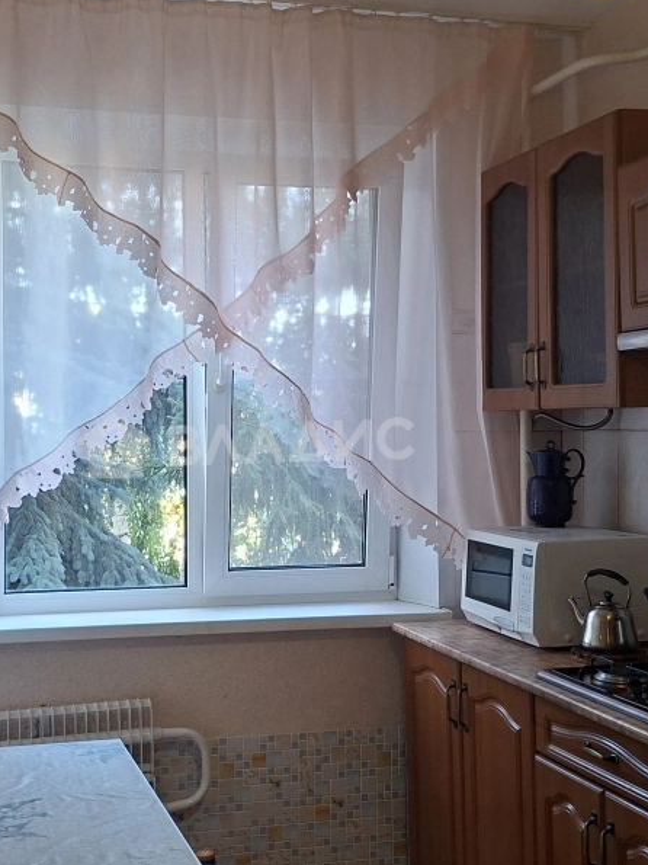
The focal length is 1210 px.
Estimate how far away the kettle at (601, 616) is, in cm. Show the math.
Endpoints: (603, 567), (603, 652)
True size ≈ 22.1 cm
Size in pixels = 652 − 567 = 85 px
Depth = focal length × true size ÷ size in pixels = 1210 × 22.1 ÷ 85 = 314.6 cm
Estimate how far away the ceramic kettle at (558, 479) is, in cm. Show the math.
Endpoints: (553, 441), (553, 527)
True size ≈ 25.9 cm
Size in pixels = 527 − 441 = 86 px
Depth = focal length × true size ÷ size in pixels = 1210 × 25.9 ÷ 86 = 364.4 cm
